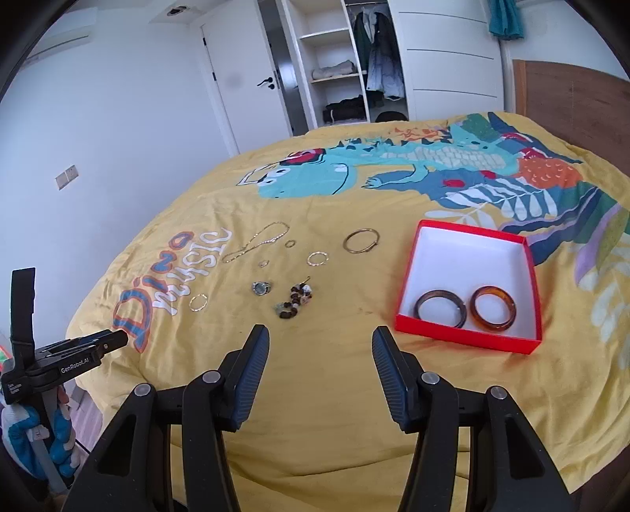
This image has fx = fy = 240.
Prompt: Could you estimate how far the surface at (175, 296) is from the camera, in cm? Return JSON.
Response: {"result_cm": 42.6}

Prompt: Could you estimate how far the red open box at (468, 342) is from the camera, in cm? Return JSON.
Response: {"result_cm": 24.9}

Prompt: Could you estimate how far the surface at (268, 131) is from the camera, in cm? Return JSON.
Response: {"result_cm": 190.1}

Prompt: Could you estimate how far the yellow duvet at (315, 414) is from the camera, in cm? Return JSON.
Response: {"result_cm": 23.8}

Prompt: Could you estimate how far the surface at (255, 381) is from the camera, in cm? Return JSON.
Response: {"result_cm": 8.7}

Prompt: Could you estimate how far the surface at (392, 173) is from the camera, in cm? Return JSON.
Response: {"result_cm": 63.8}

